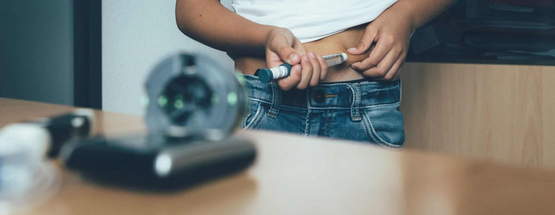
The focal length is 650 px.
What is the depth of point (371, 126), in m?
1.238
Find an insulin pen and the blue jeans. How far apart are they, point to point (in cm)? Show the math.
Insulin pen: at (286, 67), depth ≈ 104.6 cm
Blue jeans: at (328, 111), depth ≈ 122.5 cm
Offset across the image ≈ 10.9 cm
Depth offset = 122.5 - 104.6 = 17.9 cm
Distance = √(offset across the image² + depth offset²) = √(10.9² + 17.9²) = 21.0 cm
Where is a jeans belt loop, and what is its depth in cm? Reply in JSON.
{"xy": [355, 102], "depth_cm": 122.7}
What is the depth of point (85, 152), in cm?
64.6
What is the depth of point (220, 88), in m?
0.672
